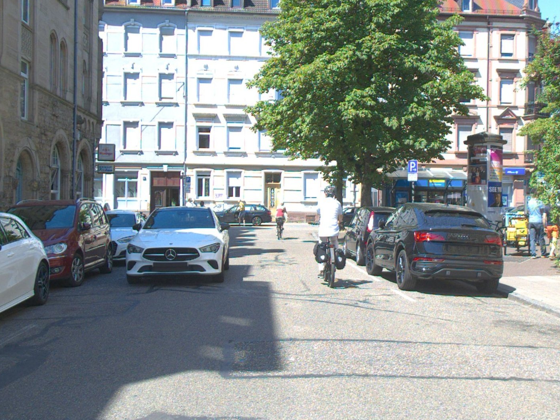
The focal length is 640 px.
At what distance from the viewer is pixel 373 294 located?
1100cm

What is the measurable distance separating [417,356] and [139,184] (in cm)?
4564

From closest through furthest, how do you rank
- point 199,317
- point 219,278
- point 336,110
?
point 199,317
point 219,278
point 336,110

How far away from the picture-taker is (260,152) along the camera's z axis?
50.6m

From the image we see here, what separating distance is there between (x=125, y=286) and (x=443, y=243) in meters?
5.88

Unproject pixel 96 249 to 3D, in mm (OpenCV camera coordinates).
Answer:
(-3735, 764, 13413)

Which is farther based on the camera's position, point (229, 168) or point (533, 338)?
point (229, 168)

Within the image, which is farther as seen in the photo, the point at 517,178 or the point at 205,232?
the point at 517,178

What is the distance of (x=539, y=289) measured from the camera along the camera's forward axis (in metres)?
11.9

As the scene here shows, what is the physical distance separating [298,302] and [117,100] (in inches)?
1708

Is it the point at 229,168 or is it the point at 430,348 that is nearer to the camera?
the point at 430,348

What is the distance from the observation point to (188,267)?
1164 centimetres

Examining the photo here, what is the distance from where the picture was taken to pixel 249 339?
7.20 m

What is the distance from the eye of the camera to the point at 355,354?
256 inches

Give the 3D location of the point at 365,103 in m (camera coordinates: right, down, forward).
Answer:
(2.79, -3.31, 20.92)

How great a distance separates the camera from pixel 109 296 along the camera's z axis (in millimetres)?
10828

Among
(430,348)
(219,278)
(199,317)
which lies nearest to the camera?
(430,348)

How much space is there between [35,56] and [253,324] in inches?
730

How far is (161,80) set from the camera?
5040 cm

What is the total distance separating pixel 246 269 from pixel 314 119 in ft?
27.0

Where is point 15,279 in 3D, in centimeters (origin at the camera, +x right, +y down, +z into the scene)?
(-355, 89, 888)

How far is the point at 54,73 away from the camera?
2571cm

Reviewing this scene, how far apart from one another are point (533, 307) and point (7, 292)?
26.0 ft
